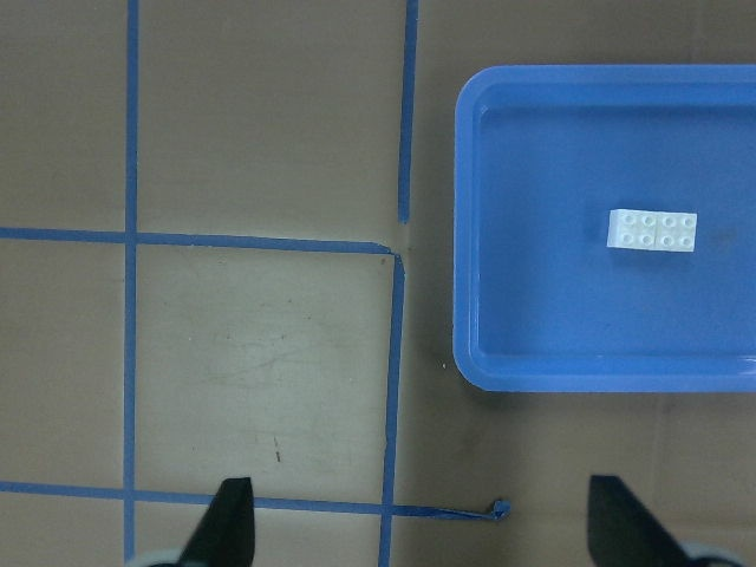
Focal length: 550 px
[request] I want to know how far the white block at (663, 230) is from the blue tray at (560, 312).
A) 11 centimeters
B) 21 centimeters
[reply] A)
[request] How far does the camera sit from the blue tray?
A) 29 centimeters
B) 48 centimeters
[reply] B)
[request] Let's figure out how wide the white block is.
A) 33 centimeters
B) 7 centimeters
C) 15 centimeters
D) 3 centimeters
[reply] D)
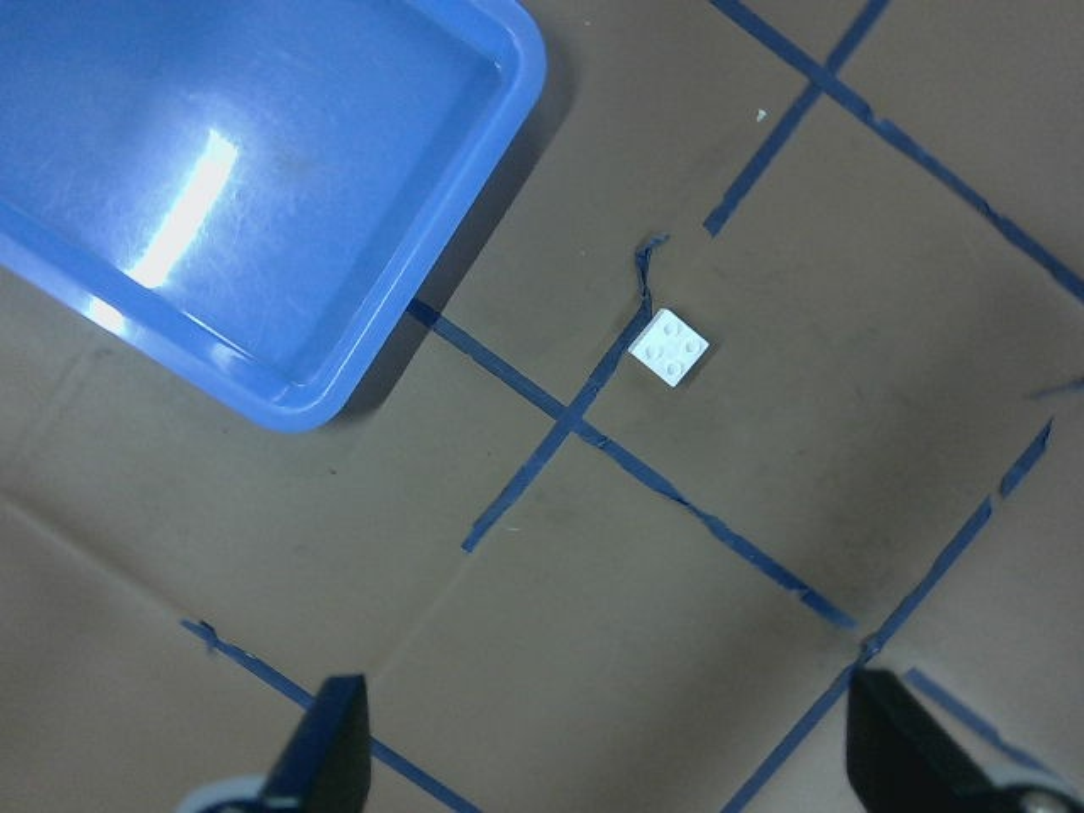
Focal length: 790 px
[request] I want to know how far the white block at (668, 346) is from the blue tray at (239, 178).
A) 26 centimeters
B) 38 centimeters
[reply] A)
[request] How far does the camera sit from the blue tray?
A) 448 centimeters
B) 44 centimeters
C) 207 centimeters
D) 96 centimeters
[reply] B)
